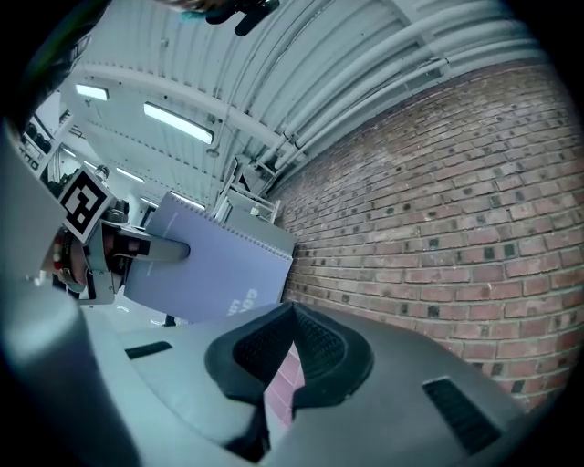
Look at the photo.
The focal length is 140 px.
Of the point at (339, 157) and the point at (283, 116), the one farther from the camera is the point at (283, 116).
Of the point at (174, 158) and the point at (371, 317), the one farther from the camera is the point at (174, 158).
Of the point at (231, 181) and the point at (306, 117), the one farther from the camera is the point at (231, 181).
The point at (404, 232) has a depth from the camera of 47.5 centimeters.
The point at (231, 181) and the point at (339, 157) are 106.6 centimeters apart.
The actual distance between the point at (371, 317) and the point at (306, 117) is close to 152.3 centimeters.
